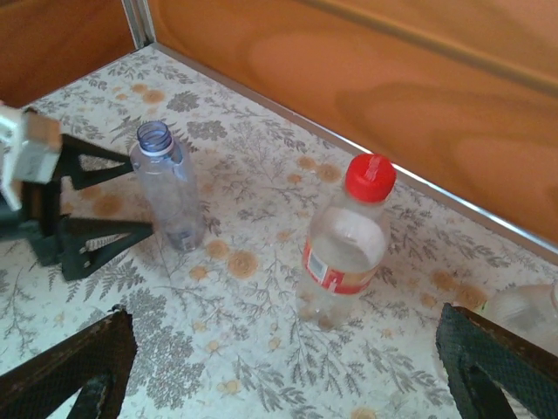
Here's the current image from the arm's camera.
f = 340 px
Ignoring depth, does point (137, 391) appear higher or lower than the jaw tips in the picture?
lower
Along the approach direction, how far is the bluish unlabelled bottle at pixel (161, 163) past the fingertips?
9.3in
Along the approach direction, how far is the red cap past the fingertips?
4.7in
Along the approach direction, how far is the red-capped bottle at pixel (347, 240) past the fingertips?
5.4in
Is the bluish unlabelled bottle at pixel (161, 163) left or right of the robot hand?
left
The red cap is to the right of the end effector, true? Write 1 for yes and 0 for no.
1
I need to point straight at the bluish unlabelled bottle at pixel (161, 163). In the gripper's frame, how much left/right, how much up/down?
4.5in to the left, 1.2in down
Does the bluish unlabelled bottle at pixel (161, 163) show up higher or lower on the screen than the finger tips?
higher
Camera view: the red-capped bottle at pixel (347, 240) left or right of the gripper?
right
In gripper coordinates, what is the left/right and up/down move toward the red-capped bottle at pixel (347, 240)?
1.8in to the right, 2.2in down
